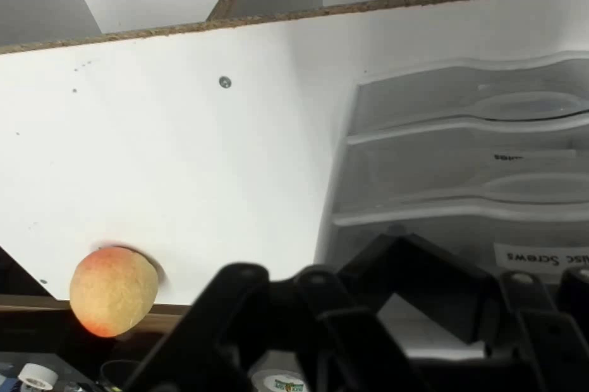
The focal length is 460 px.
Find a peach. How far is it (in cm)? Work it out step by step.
Position in the image: (115, 278)
Edge pixels: (82, 260), (141, 319)
Size in pixels = sqrt((141 - 82)^2 + (319 - 260)^2) = 83 px
Actual size ≈ 7.4 cm
Depth = focal length * actual size / size in pixels = 460 * 7.4 / 83 = 41.0 cm
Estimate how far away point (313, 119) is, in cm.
29.4
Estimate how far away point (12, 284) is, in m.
1.134
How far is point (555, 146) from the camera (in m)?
0.197
